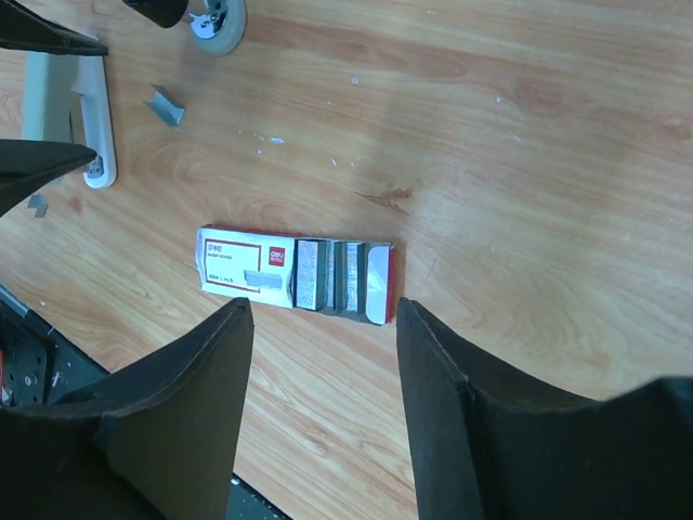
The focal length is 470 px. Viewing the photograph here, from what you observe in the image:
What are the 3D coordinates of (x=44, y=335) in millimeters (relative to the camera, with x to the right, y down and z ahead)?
(-263, 66, 390)

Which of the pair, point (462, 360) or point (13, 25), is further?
point (13, 25)

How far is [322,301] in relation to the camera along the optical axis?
0.24 metres

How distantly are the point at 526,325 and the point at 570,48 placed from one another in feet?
0.37

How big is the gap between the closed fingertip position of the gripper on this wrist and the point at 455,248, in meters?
0.09

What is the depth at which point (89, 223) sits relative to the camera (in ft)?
1.12

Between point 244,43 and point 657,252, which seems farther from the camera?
point 244,43

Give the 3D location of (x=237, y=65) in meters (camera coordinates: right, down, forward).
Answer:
(-0.062, -0.110, 0.258)

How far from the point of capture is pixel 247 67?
25.5 cm

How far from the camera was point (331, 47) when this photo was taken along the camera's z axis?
229 mm

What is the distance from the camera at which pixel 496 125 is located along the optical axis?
0.648ft

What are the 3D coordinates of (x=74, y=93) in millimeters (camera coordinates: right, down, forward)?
(-179, -109, 294)

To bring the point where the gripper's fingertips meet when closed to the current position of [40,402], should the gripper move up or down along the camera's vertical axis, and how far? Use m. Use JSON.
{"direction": "down", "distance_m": 0.108}

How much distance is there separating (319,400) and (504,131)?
0.17m

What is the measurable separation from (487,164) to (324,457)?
180 millimetres

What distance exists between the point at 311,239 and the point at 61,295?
0.26 metres

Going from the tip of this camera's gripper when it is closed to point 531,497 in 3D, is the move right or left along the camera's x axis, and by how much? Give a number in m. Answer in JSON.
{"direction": "right", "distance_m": 0.036}

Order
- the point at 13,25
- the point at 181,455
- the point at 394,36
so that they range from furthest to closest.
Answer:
the point at 394,36
the point at 13,25
the point at 181,455

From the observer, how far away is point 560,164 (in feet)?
0.62

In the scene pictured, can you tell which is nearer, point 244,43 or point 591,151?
point 591,151

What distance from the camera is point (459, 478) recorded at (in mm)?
78

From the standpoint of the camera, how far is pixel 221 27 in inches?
9.88

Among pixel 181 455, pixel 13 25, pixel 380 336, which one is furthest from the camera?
pixel 380 336

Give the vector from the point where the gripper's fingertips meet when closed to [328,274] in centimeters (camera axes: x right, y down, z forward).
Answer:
(0.4, -1.0, 8.9)

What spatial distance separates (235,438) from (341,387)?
5.22 inches

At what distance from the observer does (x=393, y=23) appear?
213 millimetres

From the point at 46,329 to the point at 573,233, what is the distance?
41.2cm
